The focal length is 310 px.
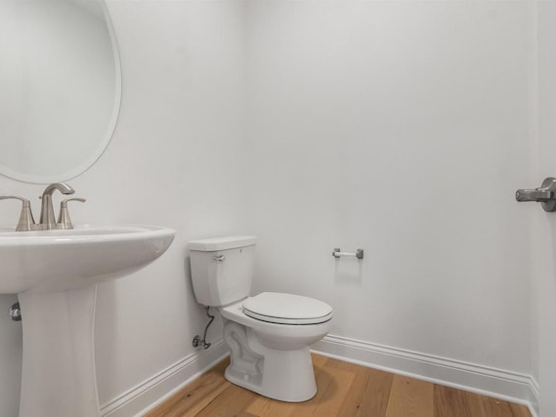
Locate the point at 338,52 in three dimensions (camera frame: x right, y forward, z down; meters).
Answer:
(0.35, 1.79, -0.90)

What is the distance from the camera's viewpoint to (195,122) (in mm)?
1653

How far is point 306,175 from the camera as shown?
1870mm

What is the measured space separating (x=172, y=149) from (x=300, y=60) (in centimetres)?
98

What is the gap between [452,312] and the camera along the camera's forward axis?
1.50 metres

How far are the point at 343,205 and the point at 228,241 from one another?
672 millimetres

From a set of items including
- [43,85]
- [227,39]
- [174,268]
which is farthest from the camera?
[227,39]

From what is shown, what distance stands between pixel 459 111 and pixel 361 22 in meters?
0.74

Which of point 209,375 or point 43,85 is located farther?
point 209,375

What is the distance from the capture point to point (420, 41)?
1.57 m

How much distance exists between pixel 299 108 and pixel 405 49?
0.64m

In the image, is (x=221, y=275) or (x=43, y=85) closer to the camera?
(x=43, y=85)

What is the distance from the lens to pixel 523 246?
1363mm

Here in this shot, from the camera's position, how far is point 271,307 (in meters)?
1.45

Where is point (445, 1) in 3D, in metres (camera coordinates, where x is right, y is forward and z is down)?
(0.82, 1.52, -1.01)

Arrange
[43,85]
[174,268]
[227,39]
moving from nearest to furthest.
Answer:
1. [43,85]
2. [174,268]
3. [227,39]

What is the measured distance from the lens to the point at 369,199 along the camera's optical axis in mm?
1688

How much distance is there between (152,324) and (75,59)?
3.58 feet

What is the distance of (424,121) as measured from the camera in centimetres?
157

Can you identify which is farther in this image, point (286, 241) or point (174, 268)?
point (286, 241)

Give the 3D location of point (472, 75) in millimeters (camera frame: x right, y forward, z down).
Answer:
(918, 1458, -627)

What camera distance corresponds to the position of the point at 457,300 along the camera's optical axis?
4.88ft

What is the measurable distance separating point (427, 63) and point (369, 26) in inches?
15.4
